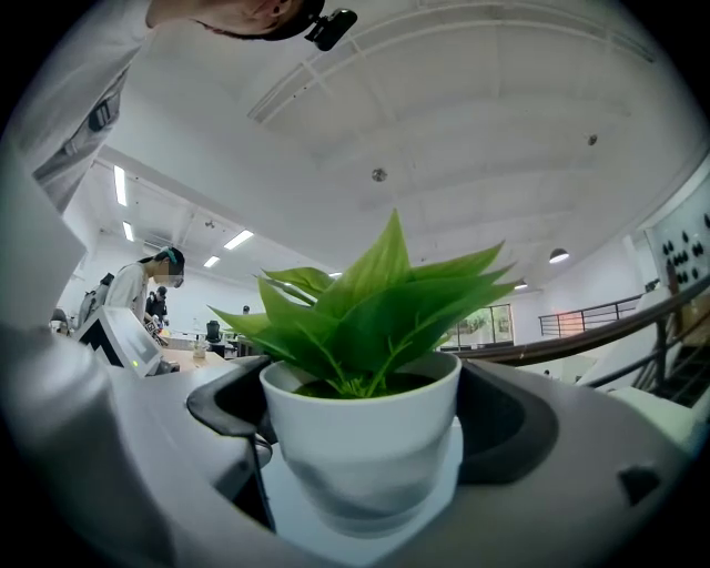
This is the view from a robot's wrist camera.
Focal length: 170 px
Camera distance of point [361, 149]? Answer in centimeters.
The distance from the camera to point [361, 149] is 210.7 centimeters.
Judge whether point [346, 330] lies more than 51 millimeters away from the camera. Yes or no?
Yes
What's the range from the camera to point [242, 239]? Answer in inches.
Looking through the camera, point [242, 239] is about 115.5 inches away.
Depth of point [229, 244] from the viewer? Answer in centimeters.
Along the camera's viewing axis, point [229, 244] is 309.7 centimeters out.
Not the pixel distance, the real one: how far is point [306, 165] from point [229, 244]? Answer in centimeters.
Point [306, 165] and point [229, 244] are 247.5 centimeters apart.
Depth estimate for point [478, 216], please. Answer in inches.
Point [478, 216] sits 130.7 inches from the camera.
